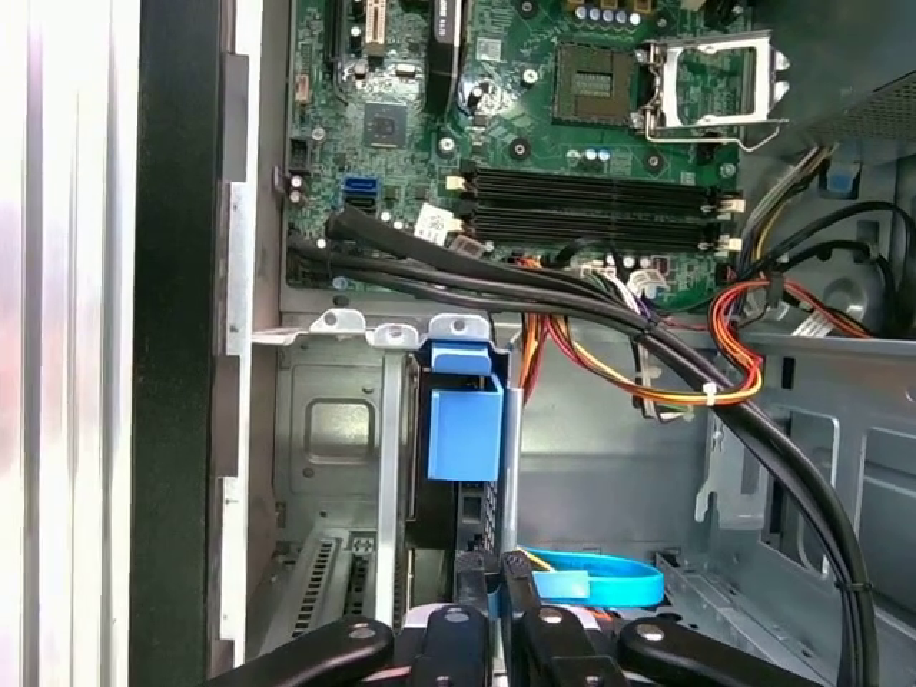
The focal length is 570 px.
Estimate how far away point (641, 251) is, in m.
0.31
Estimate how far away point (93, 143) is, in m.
0.29
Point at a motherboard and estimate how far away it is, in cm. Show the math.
Position in the image: (475, 125)
Edges: (289, 133), (738, 157)
Apparent size = √((738 − 289)² + (157 − 133)²) = 450 px
True size ≈ 24.4 cm
Depth = focal length × true size ÷ apparent size = 570 × 24.4 ÷ 450 = 30.9 cm
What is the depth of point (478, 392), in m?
0.17
